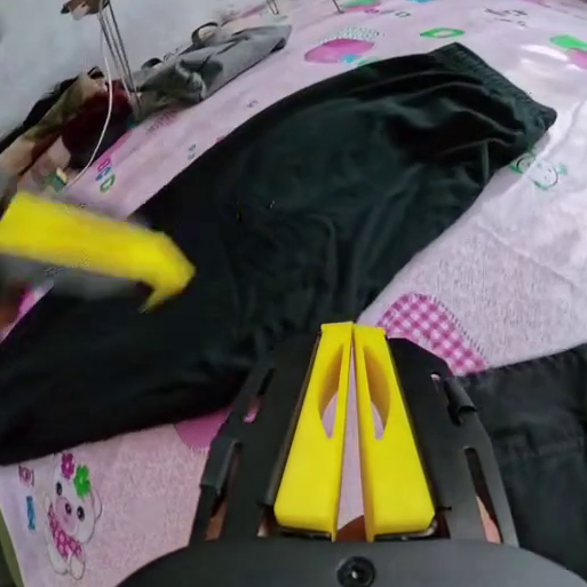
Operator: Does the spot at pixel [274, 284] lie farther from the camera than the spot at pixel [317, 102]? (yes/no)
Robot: no
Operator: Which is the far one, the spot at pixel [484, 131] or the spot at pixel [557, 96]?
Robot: the spot at pixel [557, 96]
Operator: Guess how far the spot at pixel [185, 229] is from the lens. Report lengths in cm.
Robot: roughly 41.4 centimeters
